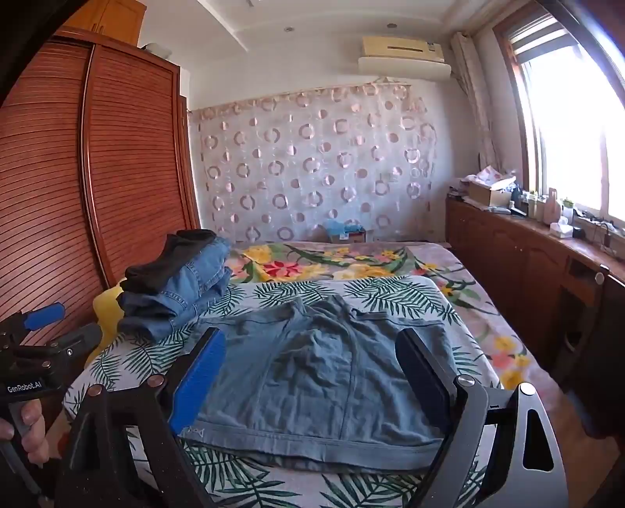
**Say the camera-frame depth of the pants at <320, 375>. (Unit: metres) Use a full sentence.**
The distance between the lens and the pants at <320, 375> is 0.287 m.

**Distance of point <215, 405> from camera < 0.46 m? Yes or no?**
Yes.

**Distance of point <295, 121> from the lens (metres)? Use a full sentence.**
From the look of it, point <295, 121> is 1.912 m from the camera.

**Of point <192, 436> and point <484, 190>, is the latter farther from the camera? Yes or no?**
Yes.

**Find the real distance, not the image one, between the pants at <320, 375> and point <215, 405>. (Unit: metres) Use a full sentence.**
The pants at <320, 375> and point <215, 405> are 0.141 m apart.

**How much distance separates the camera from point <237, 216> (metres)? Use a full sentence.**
The picture puts point <237, 216> at a depth of 2.296 m.

